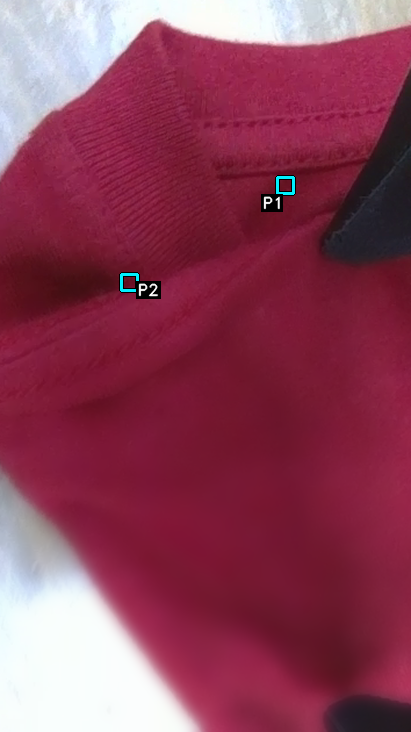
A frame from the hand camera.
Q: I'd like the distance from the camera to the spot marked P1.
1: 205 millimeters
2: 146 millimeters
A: 2: 146 millimeters
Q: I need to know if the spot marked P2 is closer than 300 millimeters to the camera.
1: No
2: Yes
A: 2: Yes
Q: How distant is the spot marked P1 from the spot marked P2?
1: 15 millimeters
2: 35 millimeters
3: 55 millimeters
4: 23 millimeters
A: 2: 35 millimeters
